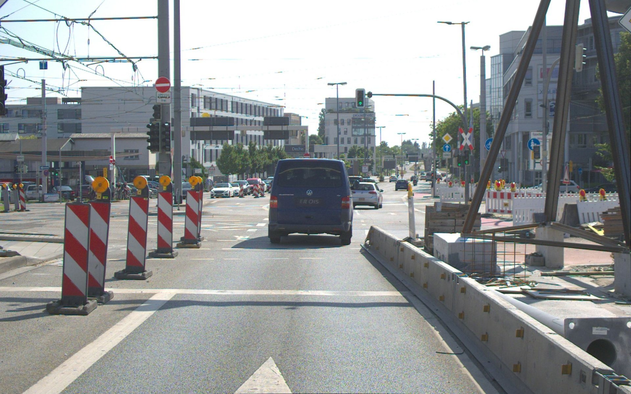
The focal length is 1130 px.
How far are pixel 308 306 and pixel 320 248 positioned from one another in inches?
427

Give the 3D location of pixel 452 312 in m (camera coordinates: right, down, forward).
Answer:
(1.49, 1.28, 12.13)

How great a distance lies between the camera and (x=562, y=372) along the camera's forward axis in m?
6.66

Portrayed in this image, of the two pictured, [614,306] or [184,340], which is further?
[614,306]

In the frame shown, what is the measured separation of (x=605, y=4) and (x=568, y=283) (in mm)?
4460

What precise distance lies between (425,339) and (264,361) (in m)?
1.99

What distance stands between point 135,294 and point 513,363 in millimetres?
6567

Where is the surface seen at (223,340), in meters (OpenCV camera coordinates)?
(-0.83, 1.36, 10.46)

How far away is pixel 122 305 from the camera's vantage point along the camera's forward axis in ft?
43.2

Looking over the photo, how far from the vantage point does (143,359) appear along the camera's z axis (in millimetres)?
9336

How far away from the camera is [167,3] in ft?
137

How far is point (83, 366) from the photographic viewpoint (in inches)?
352

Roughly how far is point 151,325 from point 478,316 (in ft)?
11.1

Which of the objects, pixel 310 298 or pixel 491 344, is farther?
pixel 310 298

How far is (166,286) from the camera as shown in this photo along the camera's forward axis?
50.1 feet

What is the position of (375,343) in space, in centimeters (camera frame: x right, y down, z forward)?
(57, 138, 1037)

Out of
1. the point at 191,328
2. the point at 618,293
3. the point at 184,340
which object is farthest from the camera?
the point at 618,293

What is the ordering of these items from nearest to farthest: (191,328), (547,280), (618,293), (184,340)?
(184,340) < (191,328) < (618,293) < (547,280)

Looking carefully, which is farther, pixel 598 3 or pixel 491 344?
pixel 598 3

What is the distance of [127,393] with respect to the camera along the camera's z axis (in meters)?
7.89

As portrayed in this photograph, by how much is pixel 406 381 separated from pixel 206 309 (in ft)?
16.2

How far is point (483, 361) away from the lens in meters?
9.27

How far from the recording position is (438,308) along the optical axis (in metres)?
12.9
